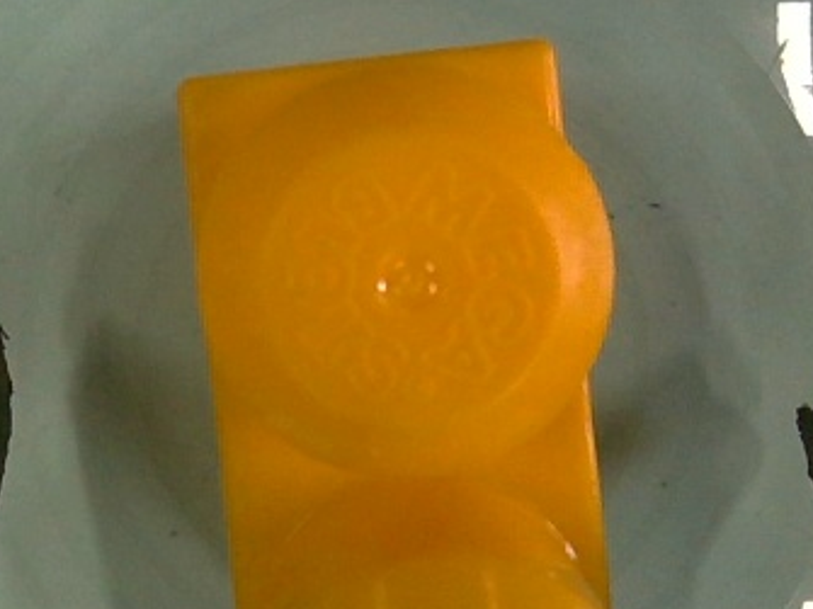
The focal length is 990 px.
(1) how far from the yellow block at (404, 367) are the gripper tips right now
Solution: about 3 cm
